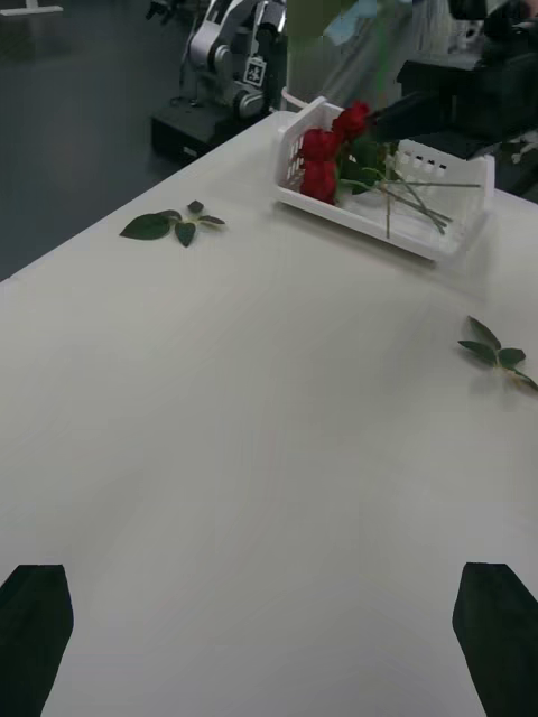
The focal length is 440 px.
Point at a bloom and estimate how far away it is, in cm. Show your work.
Position in the image: (318, 180)
Endpoints: (303, 177), (336, 183)
Size in pixels = sqrt((336 - 303)^2 + (183 - 177)^2) = 34 px
True size ≈ 6.0 cm
Depth = focal length * true size / size in pixels = 440 * 6.0 / 34 = 77.6 cm
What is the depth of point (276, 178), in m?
0.761
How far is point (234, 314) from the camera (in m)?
0.578
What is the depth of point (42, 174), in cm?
209.7
